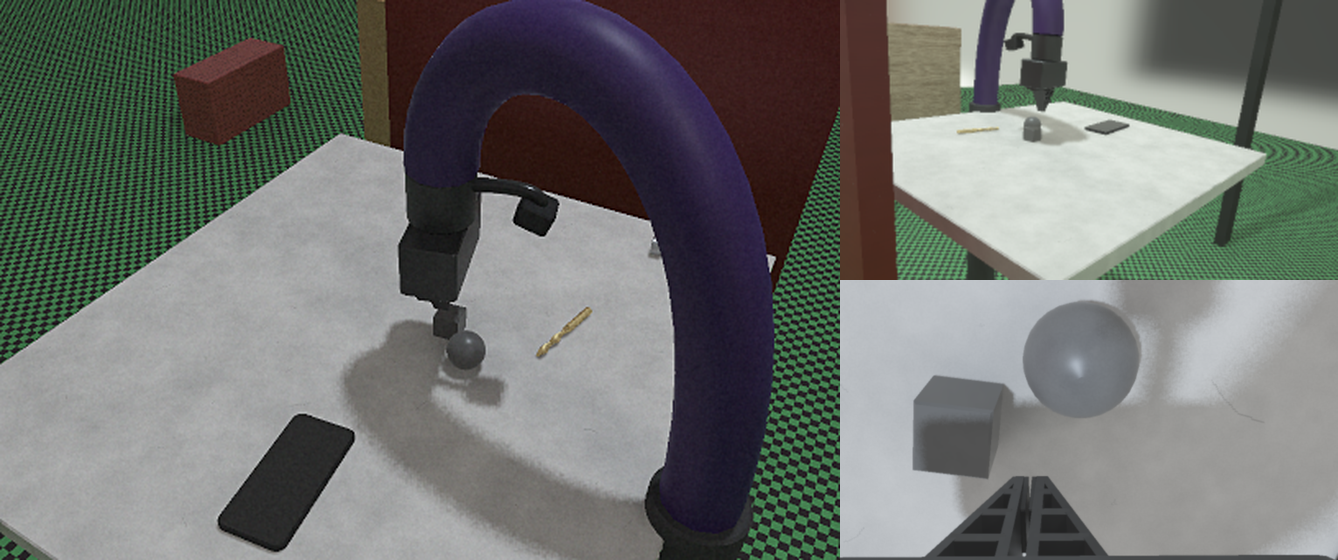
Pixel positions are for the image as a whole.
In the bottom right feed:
To line up with the cube at 956,427, the gripper must shift left.
The approach depth from the fingertips to the ball at 1080,360 is about 0.9 in.
To line the gripper up with the ball at 1080,360, it needs to move 0.6 in right.
Relative to where the jaws point in the wrist view, the ball at 1080,360 is 1.5 in up.
Along the tool axis, the cube at 956,427 sits beyond the tool tip by 1.4 in.
